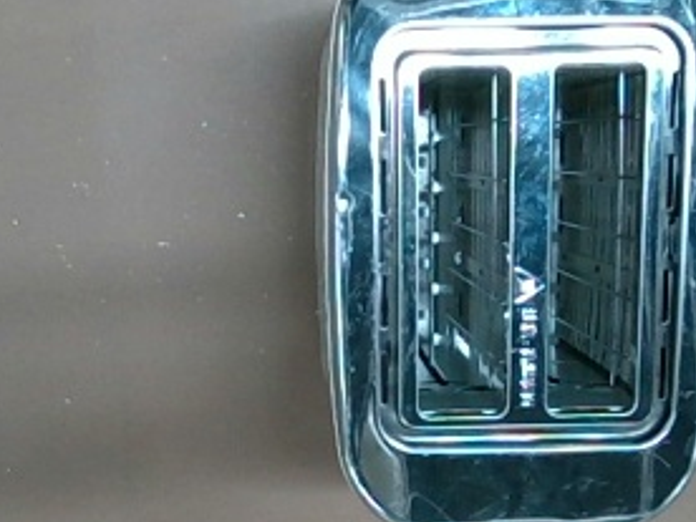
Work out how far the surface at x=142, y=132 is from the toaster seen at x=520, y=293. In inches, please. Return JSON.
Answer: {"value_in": 10.0}
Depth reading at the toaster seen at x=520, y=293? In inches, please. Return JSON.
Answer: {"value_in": 15.5}
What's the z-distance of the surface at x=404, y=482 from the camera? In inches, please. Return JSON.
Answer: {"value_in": 15.6}
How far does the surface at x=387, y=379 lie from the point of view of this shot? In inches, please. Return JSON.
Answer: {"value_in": 15.6}
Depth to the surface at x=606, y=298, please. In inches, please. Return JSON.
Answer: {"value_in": 17.3}
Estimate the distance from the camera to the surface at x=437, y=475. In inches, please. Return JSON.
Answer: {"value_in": 15.6}
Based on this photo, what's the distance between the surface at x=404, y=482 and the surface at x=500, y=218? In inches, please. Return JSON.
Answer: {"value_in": 4.5}
